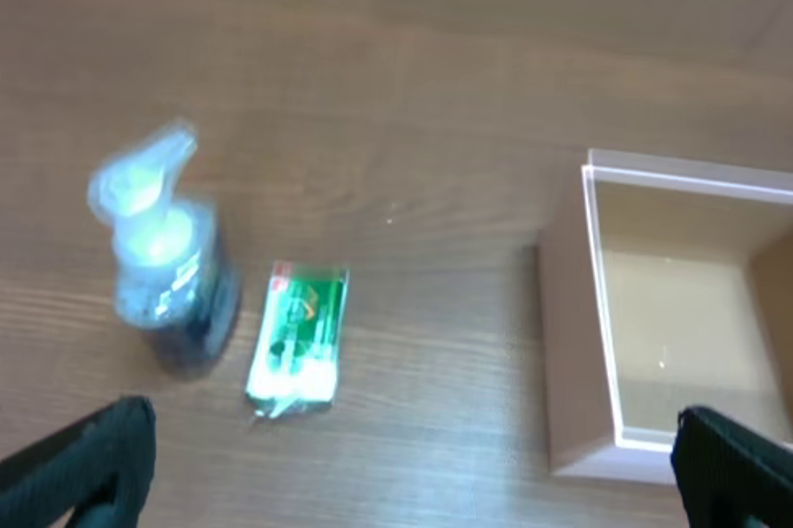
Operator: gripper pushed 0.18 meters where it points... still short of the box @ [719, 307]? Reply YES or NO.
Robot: YES
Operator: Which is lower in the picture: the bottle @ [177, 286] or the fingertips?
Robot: the fingertips
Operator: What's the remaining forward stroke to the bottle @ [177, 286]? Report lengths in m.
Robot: 0.172 meters
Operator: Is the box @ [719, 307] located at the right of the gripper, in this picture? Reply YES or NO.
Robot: YES
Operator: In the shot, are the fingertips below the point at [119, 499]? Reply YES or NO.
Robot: NO
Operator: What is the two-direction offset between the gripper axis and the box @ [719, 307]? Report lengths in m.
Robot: right 0.249 meters, down 0.172 meters
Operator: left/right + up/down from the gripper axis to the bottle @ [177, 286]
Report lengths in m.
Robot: left 0.130 meters, down 0.077 meters
